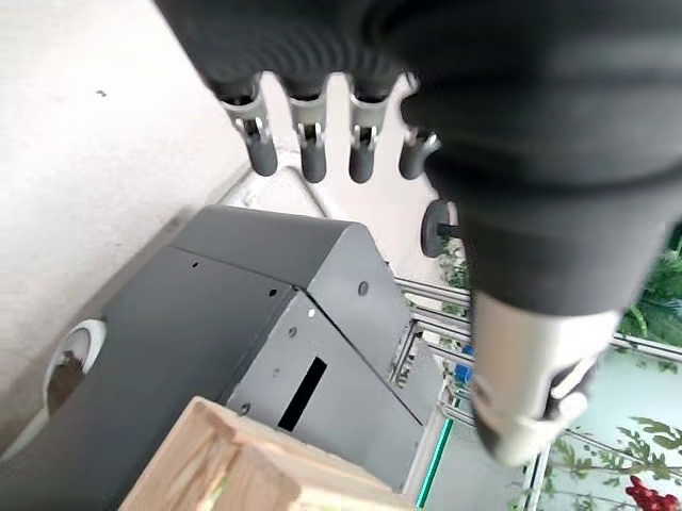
Okay, how far behind the spot at 352,225 does the spot at 411,374 sit? Don't use digits. -> Eight inches
Please report the distance between the lens and the spot at 270,47. Don't use digits. -> Three inches
Depth reading at the spot at 387,27? Don't use digits. -> Two inches
How far from the camera would you say the spot at 503,72 is? Don't use digits. -> Two inches
whats closer to the camera the spot at 493,274 or the spot at 173,220 -> The spot at 493,274
